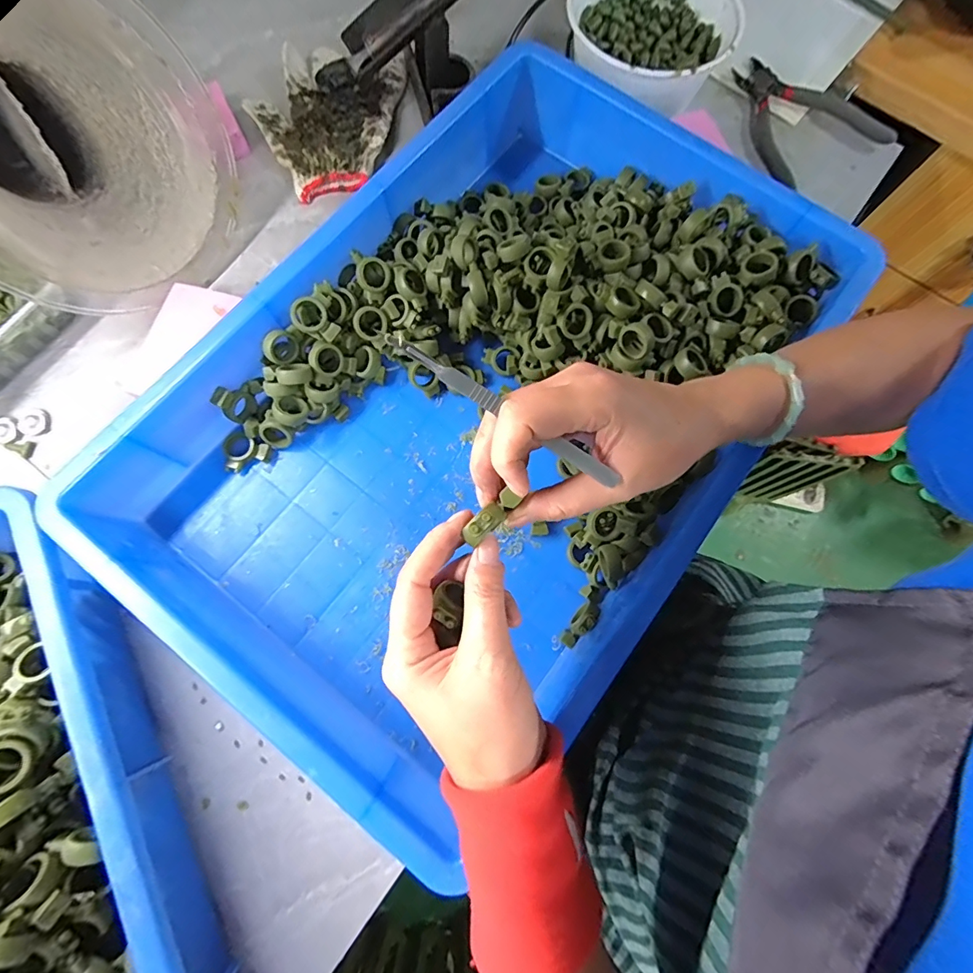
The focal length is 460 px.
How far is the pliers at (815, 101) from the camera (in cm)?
50.5
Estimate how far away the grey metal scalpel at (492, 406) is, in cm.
23.1
